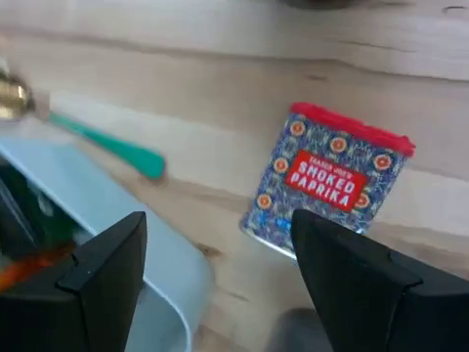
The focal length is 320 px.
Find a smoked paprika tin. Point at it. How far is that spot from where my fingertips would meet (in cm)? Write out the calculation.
Where the fingertips would meet: pixel (226, 229), depth ≈ 10.9 cm
Smoked paprika tin: pixel (335, 165), depth ≈ 16.8 cm
Forward = object depth - fingertip depth = 16.8 - 10.9 = 5.9 cm
Right of the fingertips ≈ 6.4 cm
Down from the fingertips ≈ -2.3 cm
Total distance = √(forward² + right² + down²) = √(5.9² + 6.4² + (-2.3)²) = 9.0 cm
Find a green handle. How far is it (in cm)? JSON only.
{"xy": [142, 157], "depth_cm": 24.9}
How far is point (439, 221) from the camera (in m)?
0.194
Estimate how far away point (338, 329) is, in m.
0.080
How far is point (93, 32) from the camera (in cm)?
25.5
